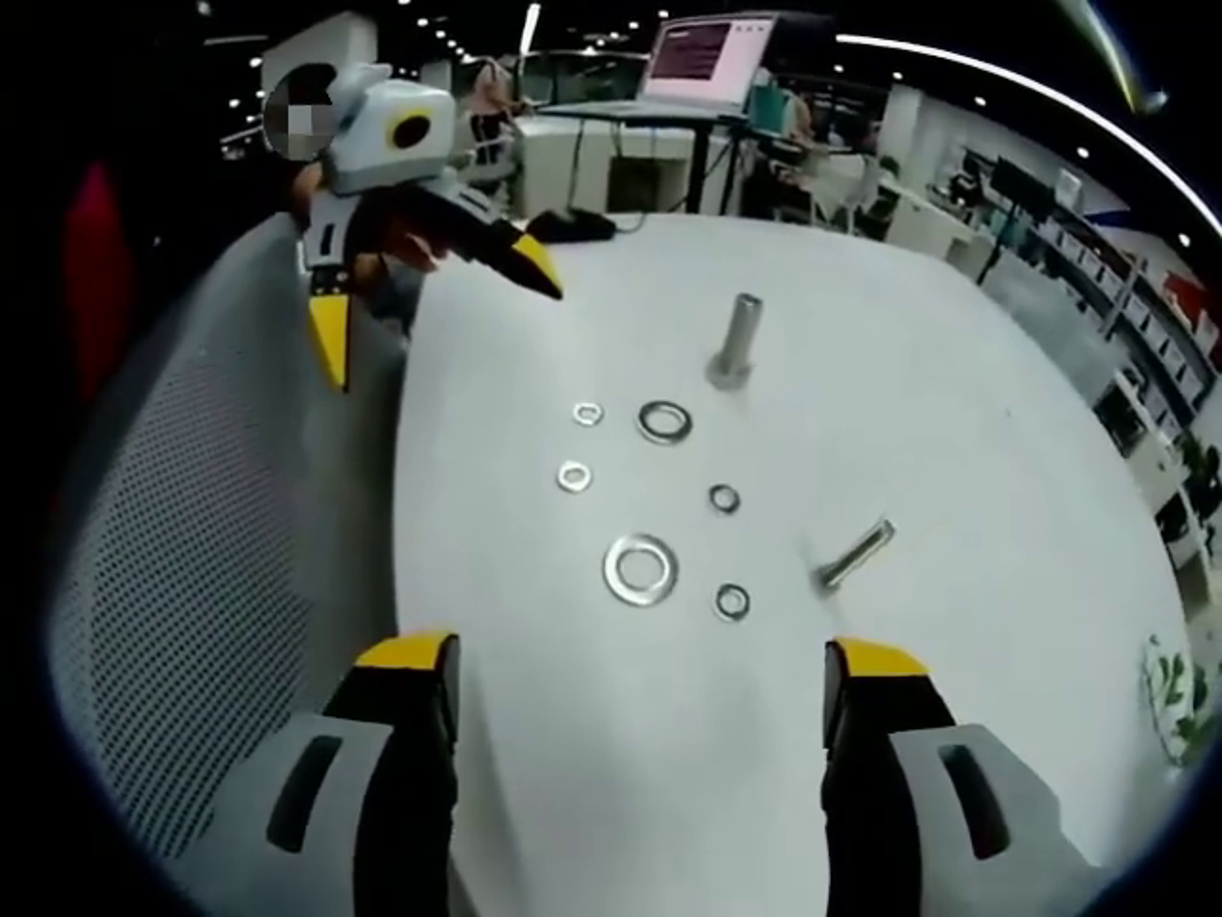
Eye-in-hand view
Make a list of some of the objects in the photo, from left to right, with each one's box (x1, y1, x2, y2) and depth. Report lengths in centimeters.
- silver metal washer: [556, 460, 592, 493], 22.2 cm
- silver metal washer: [573, 403, 603, 426], 25.2 cm
- silver metal washer: [603, 533, 678, 608], 20.0 cm
- silver metal washer: [638, 401, 693, 445], 25.3 cm
- silver metal bolt: [706, 292, 764, 390], 26.5 cm
- silver metal washer: [708, 483, 741, 516], 22.0 cm
- silver metal washer: [714, 583, 750, 623], 18.3 cm
- silver metal bolt: [815, 520, 895, 590], 18.2 cm

